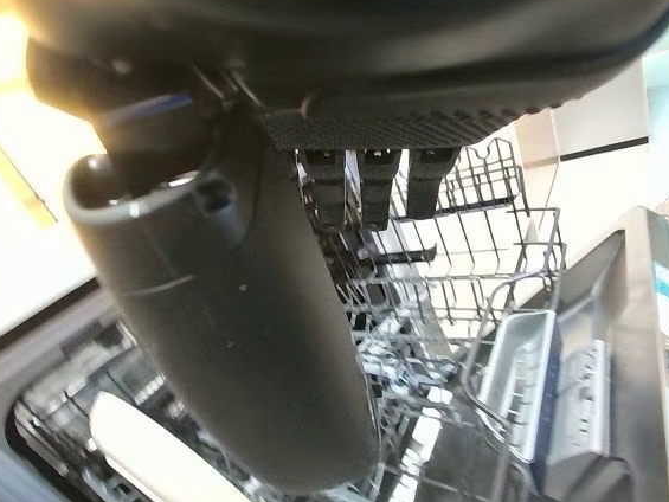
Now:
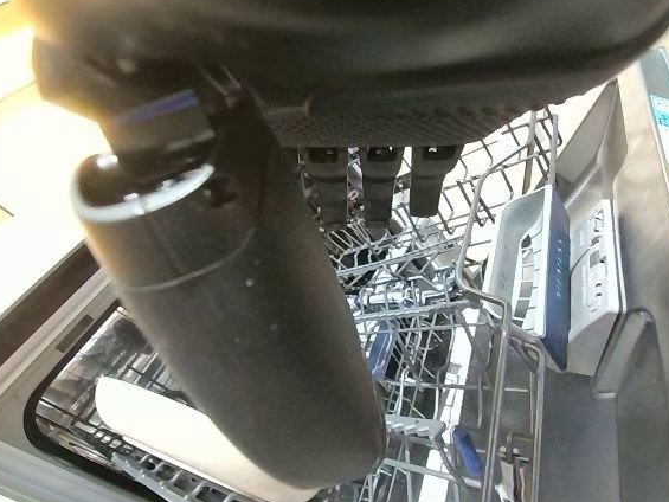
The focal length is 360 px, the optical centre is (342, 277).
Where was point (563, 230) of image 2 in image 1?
[556, 354]
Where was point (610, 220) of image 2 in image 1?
[602, 363]
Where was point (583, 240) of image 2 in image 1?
[573, 371]
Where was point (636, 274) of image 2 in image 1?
[620, 422]
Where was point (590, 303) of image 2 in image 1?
[573, 436]
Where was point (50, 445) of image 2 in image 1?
[21, 445]
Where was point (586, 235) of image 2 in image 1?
[578, 367]
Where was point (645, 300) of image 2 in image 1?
[627, 452]
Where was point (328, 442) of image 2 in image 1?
on the gripper
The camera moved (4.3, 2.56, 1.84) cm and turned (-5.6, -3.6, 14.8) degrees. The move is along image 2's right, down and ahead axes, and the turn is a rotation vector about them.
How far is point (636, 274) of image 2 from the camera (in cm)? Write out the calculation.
Match in image 1: (620, 422)
Lens distortion: small
With the camera's turn undone = (620, 422) rotated by (5.6, 3.6, -14.8) degrees = (675, 310)
Shift in x = 675 - 636 = 39 px
Pixels from centre = 675 - 342 = 333 px
Depth = (focal length * move right - pixels from centre * move ahead) / shift = (360 * 4.3 - 333 * 1.84) / 39 = (1548 - 612.72) / 39 = 935.28 / 39 = 24.0 cm
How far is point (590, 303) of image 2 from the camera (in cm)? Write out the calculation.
Match in image 1: (573, 436)
Lens distortion: small
With the camera's turn undone = (573, 436) rotated by (5.6, 3.6, -14.8) degrees = (628, 335)
Shift in x = 628 - 590 = 38 px
Pixels from centre = 628 - 342 = 286 px
Depth = (focal length * move right - pixels from centre * move ahead) / shift = (360 * 4.3 - 286 * 1.84) / 38 = (1548 - 526.24) / 38 = 1021.76 / 38 = 26.9 cm
